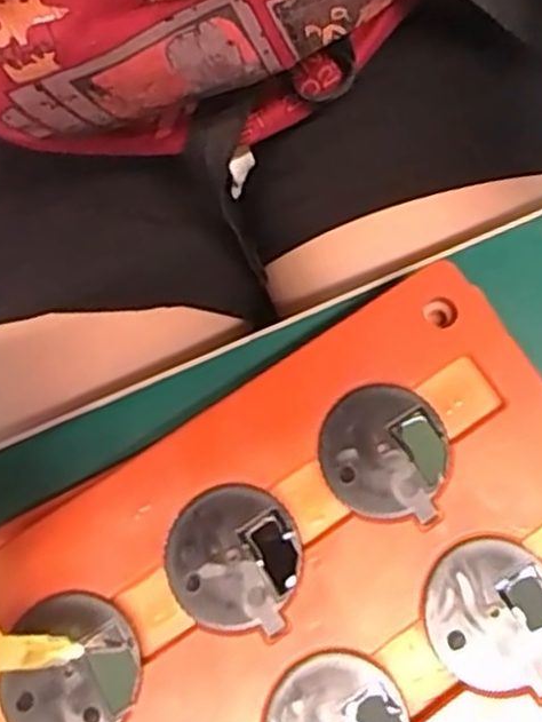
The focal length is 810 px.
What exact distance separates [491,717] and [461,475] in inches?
1.85

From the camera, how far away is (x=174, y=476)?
7.43 inches

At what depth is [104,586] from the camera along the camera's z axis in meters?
0.186

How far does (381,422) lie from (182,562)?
53 millimetres

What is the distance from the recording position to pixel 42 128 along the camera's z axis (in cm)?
25.6

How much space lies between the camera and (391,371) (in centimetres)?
18.8

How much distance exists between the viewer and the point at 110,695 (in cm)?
18.0

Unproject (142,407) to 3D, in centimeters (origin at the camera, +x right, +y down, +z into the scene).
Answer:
(-3.3, 1.1, 21.8)

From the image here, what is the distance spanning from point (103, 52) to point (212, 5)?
0.034 metres

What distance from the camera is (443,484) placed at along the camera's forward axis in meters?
0.183

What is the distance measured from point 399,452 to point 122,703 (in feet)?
0.249

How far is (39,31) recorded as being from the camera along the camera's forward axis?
0.711 feet

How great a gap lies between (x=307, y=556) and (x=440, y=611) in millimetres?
30

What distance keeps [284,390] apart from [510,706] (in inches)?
3.12

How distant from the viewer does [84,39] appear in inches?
8.67

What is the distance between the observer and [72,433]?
0.714ft

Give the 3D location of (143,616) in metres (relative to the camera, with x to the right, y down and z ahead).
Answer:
(-0.027, 0.054, 0.187)

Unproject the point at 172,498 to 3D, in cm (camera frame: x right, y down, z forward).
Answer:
(-2.1, 2.9, 18.8)
